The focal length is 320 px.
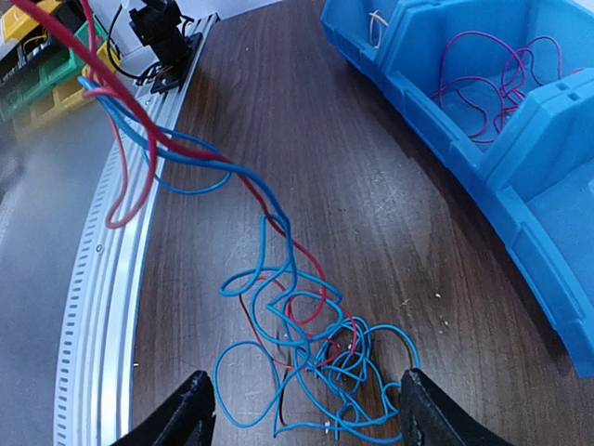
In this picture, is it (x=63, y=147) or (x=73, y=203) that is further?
(x=63, y=147)

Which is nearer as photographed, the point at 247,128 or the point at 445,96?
the point at 445,96

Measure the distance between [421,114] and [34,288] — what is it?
20.99 inches

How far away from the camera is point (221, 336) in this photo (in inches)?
9.56

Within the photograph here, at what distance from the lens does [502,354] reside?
179 mm

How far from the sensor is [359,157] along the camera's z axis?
0.30 meters

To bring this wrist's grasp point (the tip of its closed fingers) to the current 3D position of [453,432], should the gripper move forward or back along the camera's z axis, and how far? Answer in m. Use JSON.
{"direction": "back", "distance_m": 0.038}

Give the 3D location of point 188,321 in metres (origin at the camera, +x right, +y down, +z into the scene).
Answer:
(-0.100, 0.089, 0.257)

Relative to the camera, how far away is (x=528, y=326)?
0.18 m

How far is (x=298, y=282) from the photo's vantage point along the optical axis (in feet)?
0.82

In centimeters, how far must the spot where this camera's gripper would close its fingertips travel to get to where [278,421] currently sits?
14.1

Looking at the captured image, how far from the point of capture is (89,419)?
0.23 metres

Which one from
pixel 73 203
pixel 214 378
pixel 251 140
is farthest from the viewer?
pixel 73 203

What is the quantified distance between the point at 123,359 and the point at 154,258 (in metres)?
0.11

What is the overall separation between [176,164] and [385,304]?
0.954 feet

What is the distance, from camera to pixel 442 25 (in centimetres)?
23.4

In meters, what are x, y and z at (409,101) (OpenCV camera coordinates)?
(0.095, -0.105, 0.253)

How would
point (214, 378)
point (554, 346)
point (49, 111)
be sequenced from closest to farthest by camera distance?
1. point (554, 346)
2. point (214, 378)
3. point (49, 111)

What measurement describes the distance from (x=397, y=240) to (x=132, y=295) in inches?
10.33

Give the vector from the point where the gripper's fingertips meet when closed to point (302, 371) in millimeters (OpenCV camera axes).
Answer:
(-1, 56, 122)

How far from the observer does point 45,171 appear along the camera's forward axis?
496mm

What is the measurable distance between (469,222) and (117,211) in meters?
0.39

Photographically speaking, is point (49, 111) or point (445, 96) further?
point (49, 111)

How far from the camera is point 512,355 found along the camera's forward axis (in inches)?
6.92

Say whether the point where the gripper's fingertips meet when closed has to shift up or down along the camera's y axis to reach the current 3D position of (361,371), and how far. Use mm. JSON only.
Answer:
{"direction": "down", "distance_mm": 51}

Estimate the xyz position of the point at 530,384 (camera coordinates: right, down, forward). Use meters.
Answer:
(0.162, 0.115, 0.161)

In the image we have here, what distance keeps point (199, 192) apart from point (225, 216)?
0.155ft
